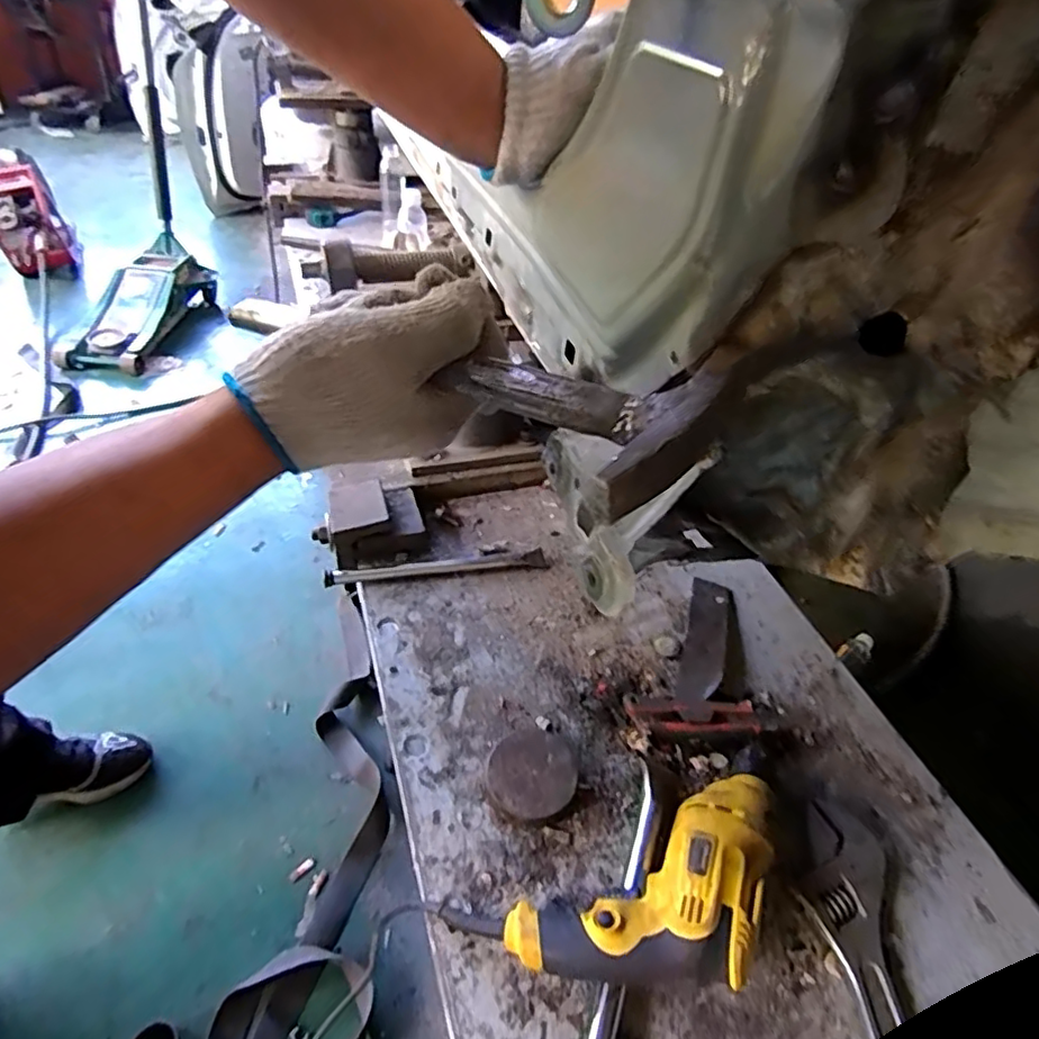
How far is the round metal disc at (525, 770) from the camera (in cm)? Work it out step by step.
Opposite edges: (533, 727), (533, 825)
Physical span ≈ 8.9 cm
Apparent span = 825 - 727 = 98 px
Focal length ≈ 640 px
Distance from the camera = focal length × physical span / apparent span = 640 × 8.9 / 98 = 58.1 cm
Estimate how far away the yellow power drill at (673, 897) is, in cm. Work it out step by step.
Opposite edges: (507, 914), (762, 912)
Physical span ≈ 19.4 cm
Apparent span = √((762 - 507)² + (914 - 912)²) = 255 px
Distance from the camera = focal length × physical span / apparent span = 640 × 19.4 / 255 = 48.7 cm
